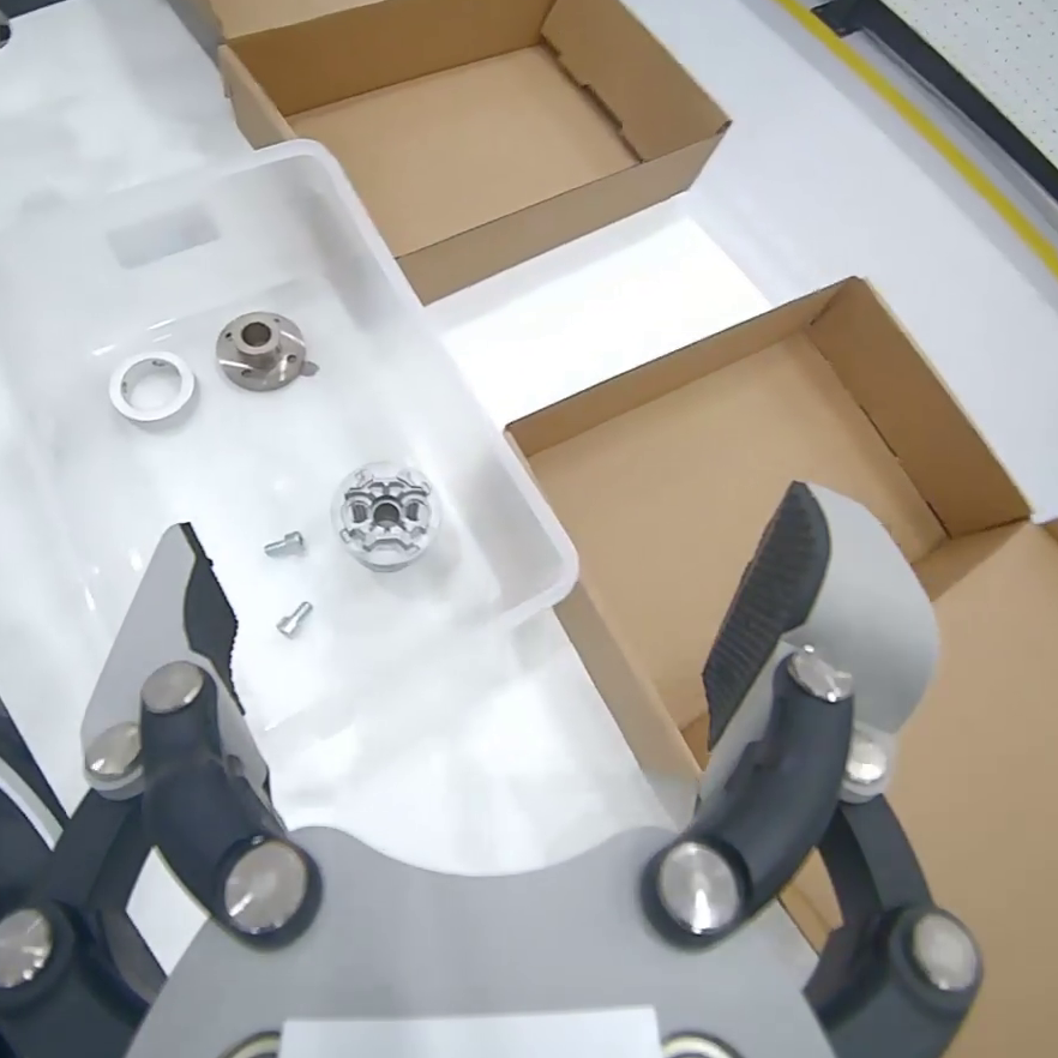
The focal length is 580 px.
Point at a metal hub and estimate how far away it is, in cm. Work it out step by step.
Pixel: (263, 349)
Edge pixels: (219, 368), (302, 335)
Apparent span = √((302 − 219)² + (368 − 335)²) = 89 px
Actual span ≈ 5.5 cm
Depth = focal length × actual span ÷ apparent span = 580 × 5.5 ÷ 89 = 35.8 cm
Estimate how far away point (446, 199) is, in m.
0.436
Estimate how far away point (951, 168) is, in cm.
128.5
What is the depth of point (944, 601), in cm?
33.6
